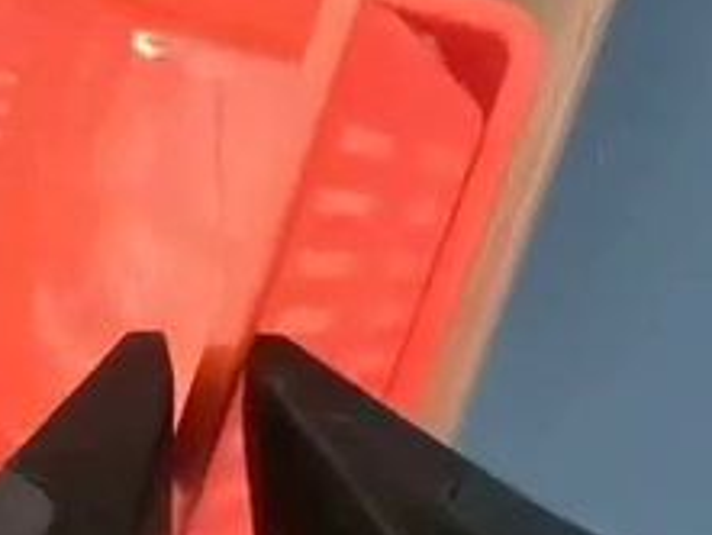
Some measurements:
what depth is the spot at [678, 504] at
In centimetres, please. A rough figure will do. Return JSON. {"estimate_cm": 34}
How far apart, point to point, are the spot at [678, 504] and the spot at [581, 117]? In centimetres, please. A rough figure will do. Return JSON. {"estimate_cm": 12}
is the spot at [404, 462] closer than 4.2 centimetres to the camera
Return JSON. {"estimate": false}
Distance from camera to the spot at [645, 520]: does it exceed 20 centimetres? Return JSON. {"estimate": true}
Is the spot at [343, 169] or the spot at [539, 488] the nearer one? Return JSON. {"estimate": "spot at [343, 169]"}
Say the depth of the spot at [581, 117]. In centimetres, please. A rough figure will do. Return JSON. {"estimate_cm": 36}
